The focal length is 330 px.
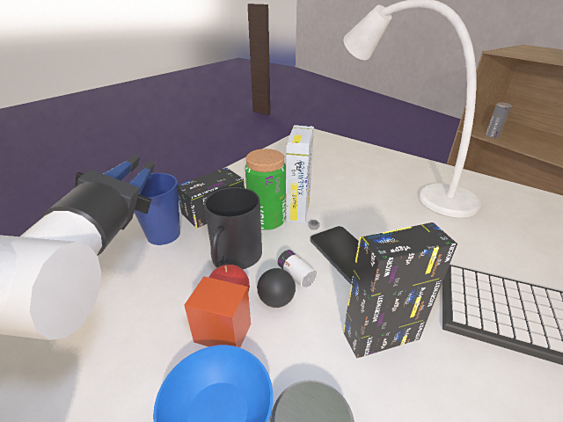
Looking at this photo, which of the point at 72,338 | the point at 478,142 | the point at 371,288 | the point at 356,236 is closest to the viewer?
the point at 371,288

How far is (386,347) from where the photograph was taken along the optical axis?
0.431m

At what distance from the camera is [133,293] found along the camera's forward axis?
20.22 inches

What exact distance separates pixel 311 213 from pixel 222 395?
1.295ft

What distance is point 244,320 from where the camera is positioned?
0.436m

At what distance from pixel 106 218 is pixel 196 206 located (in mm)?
281

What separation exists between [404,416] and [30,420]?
0.414m

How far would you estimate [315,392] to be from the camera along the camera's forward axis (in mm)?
355

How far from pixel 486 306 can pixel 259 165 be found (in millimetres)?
403

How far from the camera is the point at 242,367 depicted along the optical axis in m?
0.395

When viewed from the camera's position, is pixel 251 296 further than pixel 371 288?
Yes

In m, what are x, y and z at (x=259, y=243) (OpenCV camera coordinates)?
(-0.038, 0.056, 0.557)

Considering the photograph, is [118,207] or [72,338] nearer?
[118,207]

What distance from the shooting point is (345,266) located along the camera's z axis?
549 mm

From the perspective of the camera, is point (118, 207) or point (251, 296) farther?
point (251, 296)

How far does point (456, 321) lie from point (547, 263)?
0.254 metres

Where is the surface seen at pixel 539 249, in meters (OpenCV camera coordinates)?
(0.467, 0.069, 0.598)

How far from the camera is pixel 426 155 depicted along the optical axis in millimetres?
2705

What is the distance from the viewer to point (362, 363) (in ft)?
1.375

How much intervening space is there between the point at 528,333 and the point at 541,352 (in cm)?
2.5

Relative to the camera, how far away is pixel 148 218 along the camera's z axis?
562mm

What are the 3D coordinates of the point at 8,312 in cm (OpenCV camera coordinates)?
(-19.6, 7.3, 23.7)

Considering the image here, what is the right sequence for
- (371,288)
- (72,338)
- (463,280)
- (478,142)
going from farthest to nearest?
(478,142)
(463,280)
(72,338)
(371,288)
